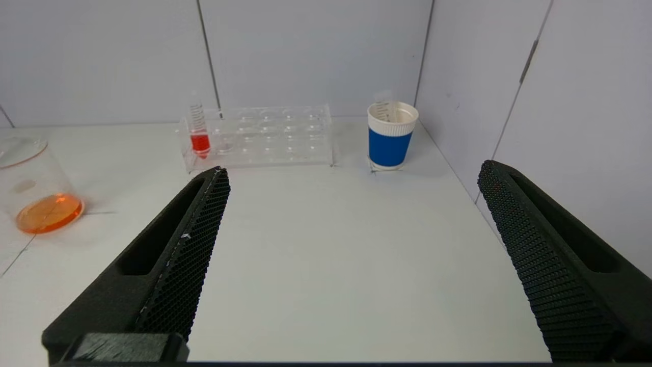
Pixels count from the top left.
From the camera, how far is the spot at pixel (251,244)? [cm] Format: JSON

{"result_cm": 41.6}

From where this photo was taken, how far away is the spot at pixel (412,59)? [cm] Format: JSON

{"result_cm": 63.3}

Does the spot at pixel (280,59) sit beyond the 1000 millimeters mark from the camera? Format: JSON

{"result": false}

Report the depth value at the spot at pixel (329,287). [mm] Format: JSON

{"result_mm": 368}

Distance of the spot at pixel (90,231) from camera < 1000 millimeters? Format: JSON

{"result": true}

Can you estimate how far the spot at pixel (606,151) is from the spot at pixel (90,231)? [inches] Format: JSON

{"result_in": 22.5}

